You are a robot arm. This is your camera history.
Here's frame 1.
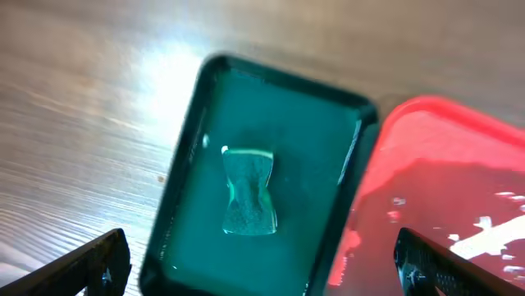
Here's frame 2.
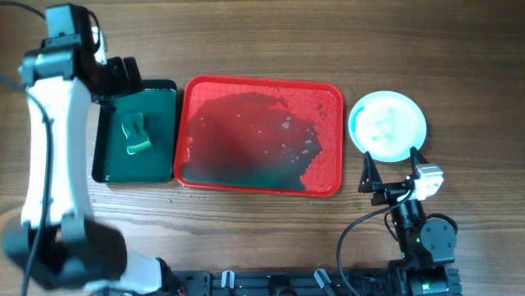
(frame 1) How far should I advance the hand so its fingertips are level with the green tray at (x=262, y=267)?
5.7 inches
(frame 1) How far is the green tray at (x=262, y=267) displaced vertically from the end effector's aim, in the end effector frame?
down by 7.3 inches
